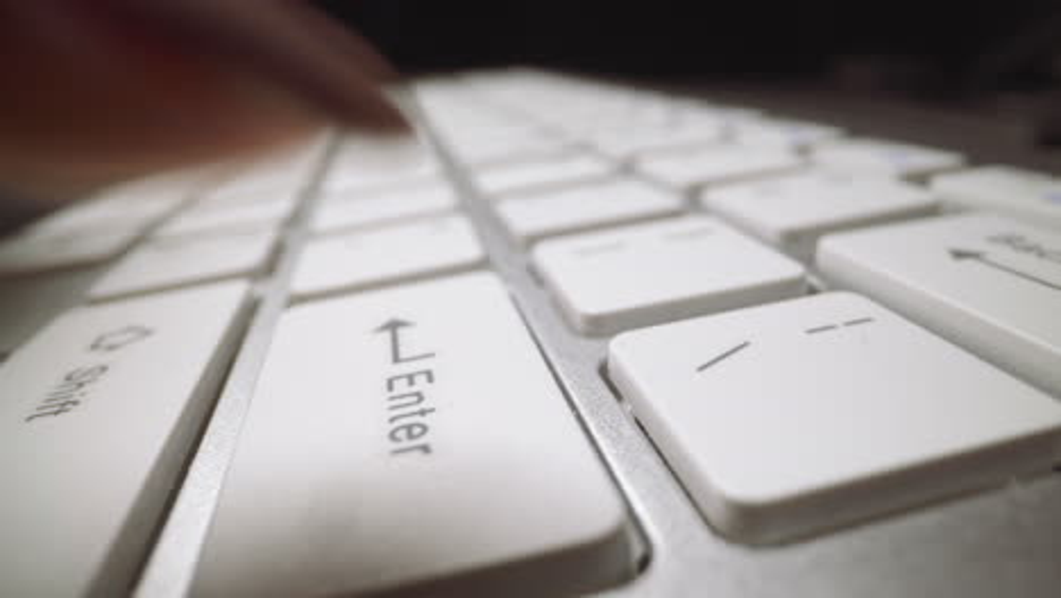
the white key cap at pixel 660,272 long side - 1.6 centimetres
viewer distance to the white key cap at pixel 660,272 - 5.2 centimetres
